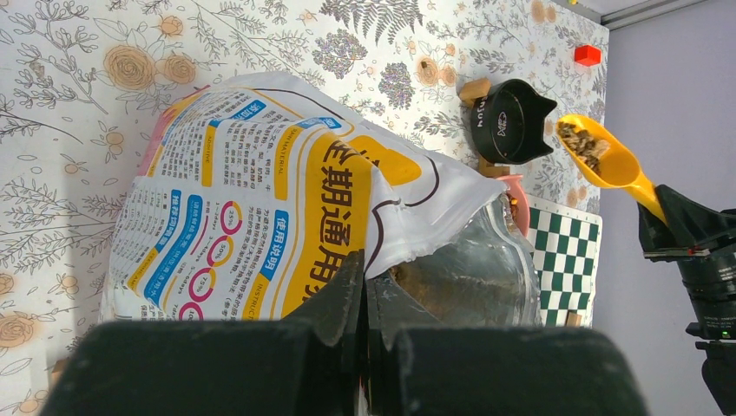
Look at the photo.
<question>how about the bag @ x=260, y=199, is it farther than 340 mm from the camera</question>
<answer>no</answer>
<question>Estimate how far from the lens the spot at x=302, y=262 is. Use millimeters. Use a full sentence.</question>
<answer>The spot at x=302, y=262 is at a depth of 169 mm.</answer>
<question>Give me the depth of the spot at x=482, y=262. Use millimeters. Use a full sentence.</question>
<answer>The spot at x=482, y=262 appears at a camera distance of 204 mm.</answer>
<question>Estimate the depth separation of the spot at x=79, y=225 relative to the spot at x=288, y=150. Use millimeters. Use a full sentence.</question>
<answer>Taking the spot at x=288, y=150 as the reference, the spot at x=79, y=225 is farther away by 141 mm.</answer>
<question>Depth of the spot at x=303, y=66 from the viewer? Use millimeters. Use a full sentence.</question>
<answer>The z-distance from the camera to the spot at x=303, y=66 is 424 mm.</answer>
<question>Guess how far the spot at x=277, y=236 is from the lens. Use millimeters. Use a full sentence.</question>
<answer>The image puts the spot at x=277, y=236 at a depth of 180 mm.</answer>
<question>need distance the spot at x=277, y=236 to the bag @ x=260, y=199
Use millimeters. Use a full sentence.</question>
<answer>The bag @ x=260, y=199 lies at a distance from the spot at x=277, y=236 of about 23 mm.</answer>
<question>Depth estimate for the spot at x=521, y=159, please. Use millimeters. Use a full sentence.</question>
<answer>Looking through the camera, the spot at x=521, y=159 is about 579 mm away.</answer>
